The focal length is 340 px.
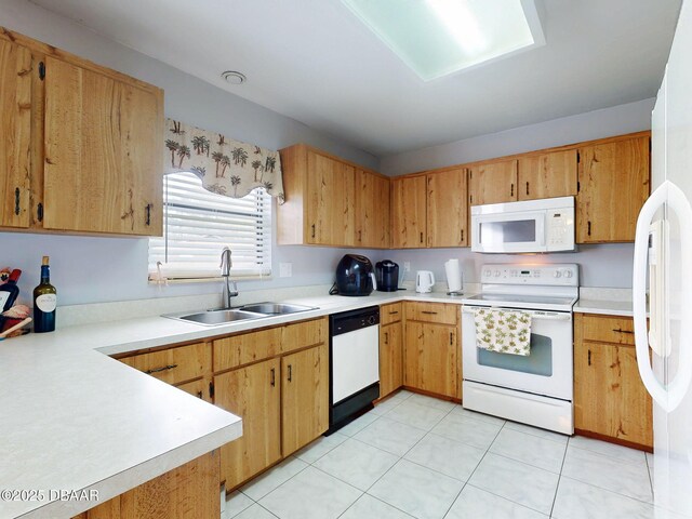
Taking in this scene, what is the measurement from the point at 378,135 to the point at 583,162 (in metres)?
1.69

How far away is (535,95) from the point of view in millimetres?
2471

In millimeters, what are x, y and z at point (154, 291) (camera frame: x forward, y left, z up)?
(2012, 1137, -189)

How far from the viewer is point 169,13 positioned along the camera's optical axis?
64.4 inches

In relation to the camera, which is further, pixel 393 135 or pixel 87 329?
pixel 393 135

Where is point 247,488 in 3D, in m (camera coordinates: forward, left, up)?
(1.78, 0.52, -1.20)

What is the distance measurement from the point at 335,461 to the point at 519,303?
1.65 m

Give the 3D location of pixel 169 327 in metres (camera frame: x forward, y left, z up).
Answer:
(1.65, 0.86, -0.33)

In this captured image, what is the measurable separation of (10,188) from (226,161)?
1.19 m

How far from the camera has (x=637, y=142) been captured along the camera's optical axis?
2346 millimetres

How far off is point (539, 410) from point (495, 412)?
11.9 inches

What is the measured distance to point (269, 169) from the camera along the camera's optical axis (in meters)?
2.59

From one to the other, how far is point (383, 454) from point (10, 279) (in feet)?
6.86

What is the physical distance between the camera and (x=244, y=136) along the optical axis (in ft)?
8.18

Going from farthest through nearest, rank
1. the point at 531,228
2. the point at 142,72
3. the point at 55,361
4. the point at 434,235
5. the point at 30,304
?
the point at 434,235 → the point at 531,228 → the point at 142,72 → the point at 30,304 → the point at 55,361

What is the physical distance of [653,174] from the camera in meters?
1.28

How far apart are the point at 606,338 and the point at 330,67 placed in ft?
8.09

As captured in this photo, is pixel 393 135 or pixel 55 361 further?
pixel 393 135

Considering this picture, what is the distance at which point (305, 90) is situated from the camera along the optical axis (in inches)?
94.0

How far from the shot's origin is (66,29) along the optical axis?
5.52 ft

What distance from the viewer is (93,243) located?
5.82 ft

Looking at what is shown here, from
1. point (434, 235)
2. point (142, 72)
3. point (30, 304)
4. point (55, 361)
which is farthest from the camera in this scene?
point (434, 235)

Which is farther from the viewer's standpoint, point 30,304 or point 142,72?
point 142,72
